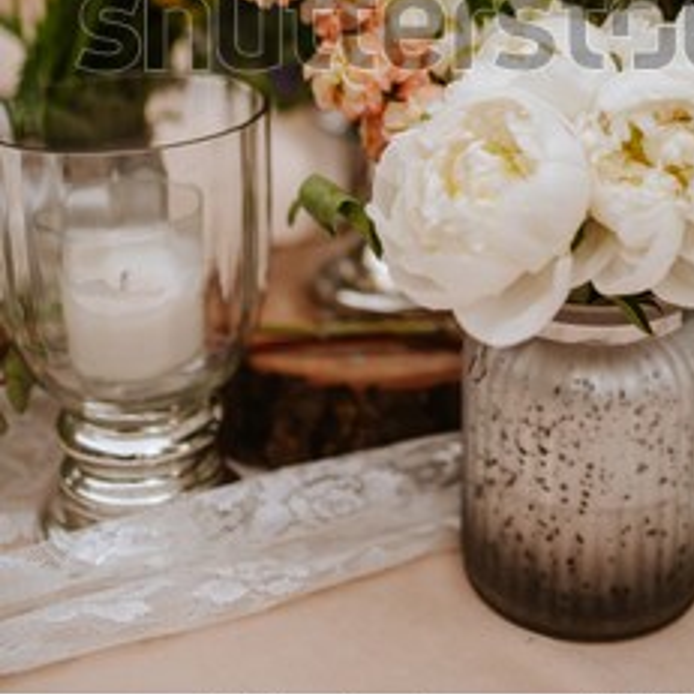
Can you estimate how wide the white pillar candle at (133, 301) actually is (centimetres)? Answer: around 5.6 centimetres
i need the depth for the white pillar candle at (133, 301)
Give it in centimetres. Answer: around 80.2 centimetres
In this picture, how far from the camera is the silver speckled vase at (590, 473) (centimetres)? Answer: around 74.8 centimetres
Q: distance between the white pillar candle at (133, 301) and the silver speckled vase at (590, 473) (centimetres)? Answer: around 19.5 centimetres
